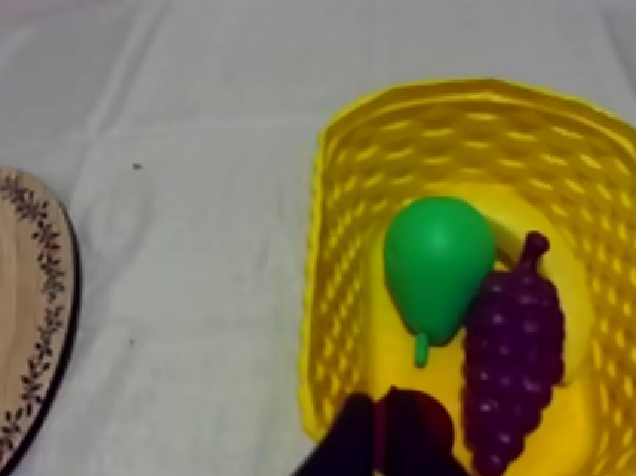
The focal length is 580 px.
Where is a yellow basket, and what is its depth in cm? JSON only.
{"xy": [347, 223], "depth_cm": 31.5}
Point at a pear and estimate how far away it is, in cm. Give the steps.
Position in the image: (435, 267)
Endpoints: (400, 318), (466, 202)
Span in the image = √((466 − 400)² + (318 − 202)²) = 133 px
Physical span ≈ 7.4 cm
Distance = focal length × physical span ÷ span in the image = 580 × 7.4 ÷ 133 = 32.3 cm
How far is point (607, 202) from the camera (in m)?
0.322
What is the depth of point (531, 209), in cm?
34.9
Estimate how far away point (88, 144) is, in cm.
42.0
